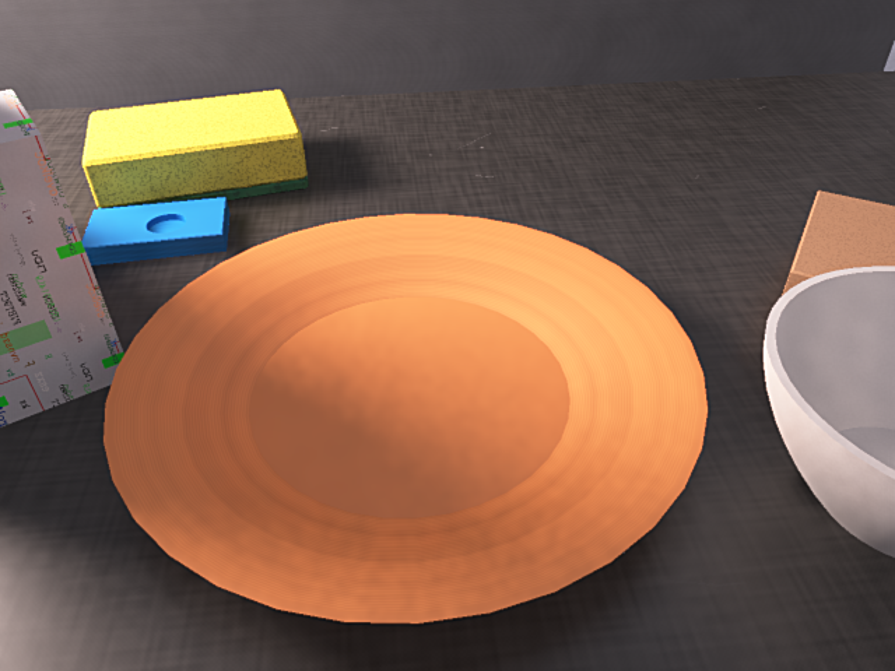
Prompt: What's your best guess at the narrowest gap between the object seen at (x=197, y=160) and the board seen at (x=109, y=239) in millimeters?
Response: 7 millimeters

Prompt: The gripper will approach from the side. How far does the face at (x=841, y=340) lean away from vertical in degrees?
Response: 28°

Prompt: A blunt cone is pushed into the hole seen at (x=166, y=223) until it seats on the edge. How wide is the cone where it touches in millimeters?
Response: 20 millimeters

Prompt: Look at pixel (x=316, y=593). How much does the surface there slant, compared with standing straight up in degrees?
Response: 68°

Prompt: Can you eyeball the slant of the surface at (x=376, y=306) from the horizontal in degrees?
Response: 1°

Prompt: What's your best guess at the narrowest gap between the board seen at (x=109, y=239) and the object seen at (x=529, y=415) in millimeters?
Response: 40 millimeters

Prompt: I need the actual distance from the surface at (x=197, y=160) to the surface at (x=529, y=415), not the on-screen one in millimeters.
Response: 238 millimeters

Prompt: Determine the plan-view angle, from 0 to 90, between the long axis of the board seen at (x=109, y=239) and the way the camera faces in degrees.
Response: 79°

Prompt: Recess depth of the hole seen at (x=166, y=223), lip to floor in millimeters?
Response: 4 millimeters

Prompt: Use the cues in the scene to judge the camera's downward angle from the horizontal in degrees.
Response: 39°

